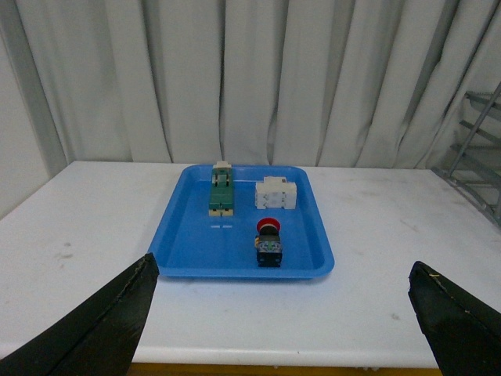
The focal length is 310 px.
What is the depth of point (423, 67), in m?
0.624
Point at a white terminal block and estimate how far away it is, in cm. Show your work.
Position in the image: (275, 192)
Edge pixels: (255, 192), (296, 192)
Size in pixels = 296 - 255 = 41 px
Real size ≈ 7.6 cm
Distance = focal length · real size / size in pixels = 310 · 7.6 / 41 = 57.5 cm
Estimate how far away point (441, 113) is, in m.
0.664
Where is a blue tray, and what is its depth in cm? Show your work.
Position in the image: (197, 244)
Edge pixels: (161, 220), (321, 223)
Size in pixels = √((321 - 161)² + (223 - 220)²) = 160 px
Real size ≈ 26.0 cm
Distance = focal length · real size / size in pixels = 310 · 26.0 / 160 = 50.4 cm
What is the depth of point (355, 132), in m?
0.699
